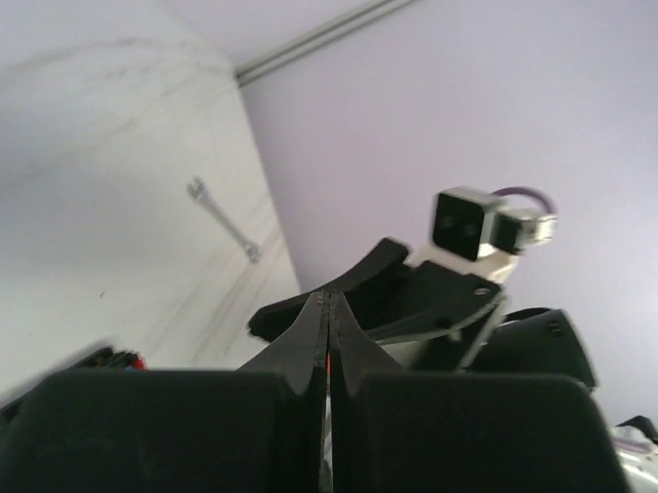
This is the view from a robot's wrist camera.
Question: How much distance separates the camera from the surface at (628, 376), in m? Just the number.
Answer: 0.729

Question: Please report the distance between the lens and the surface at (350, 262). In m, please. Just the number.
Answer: 0.818

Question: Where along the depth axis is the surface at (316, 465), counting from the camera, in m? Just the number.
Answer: 0.070

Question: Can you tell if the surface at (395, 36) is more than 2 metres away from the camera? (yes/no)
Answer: no

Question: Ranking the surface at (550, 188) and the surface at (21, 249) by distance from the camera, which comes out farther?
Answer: surface at (550, 188)

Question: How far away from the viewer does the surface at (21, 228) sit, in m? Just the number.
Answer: 0.300

